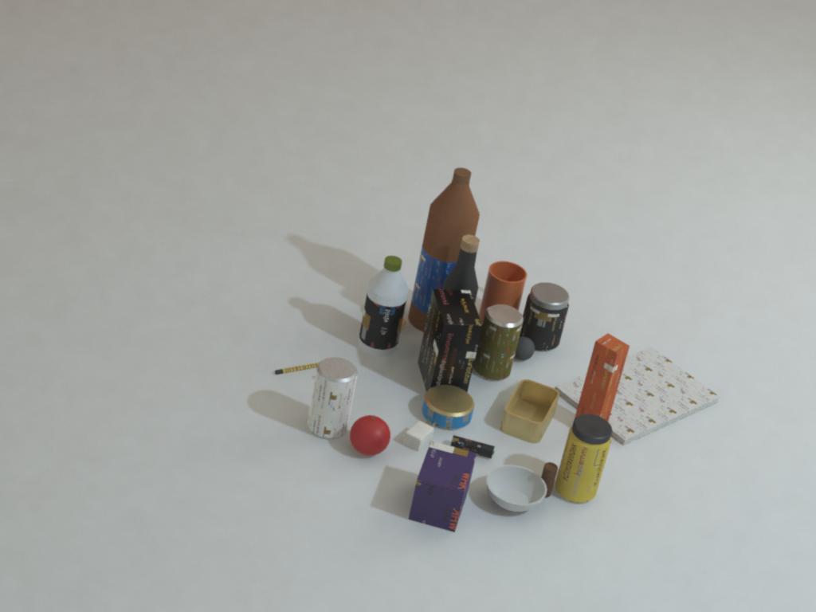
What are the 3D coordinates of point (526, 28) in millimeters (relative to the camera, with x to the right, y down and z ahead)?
(285, -668, 4376)

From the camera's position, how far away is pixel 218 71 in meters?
3.936

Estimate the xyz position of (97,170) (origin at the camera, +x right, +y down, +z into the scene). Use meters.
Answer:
(-0.600, -0.263, 3.517)

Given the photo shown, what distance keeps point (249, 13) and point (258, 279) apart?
1.099 metres

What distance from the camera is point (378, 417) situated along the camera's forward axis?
9.588ft

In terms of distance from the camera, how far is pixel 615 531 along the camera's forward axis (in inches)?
113.05

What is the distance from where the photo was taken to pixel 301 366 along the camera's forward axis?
3.083 meters

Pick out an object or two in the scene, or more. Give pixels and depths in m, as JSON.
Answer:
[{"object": "tray", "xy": [529, 411], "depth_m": 3.091}, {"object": "jar", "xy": [583, 458], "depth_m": 2.858}]

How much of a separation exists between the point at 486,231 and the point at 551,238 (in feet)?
0.426

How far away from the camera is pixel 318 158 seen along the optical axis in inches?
145.35

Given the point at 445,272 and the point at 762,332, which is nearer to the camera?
the point at 445,272

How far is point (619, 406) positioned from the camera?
3130mm

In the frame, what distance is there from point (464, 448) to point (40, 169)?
42.25 inches

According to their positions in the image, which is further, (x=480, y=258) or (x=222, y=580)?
(x=480, y=258)

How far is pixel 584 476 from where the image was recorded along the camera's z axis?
287.7 centimetres

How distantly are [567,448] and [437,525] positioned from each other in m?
0.246

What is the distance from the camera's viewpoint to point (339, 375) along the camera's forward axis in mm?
2886

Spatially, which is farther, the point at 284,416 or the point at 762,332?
the point at 762,332
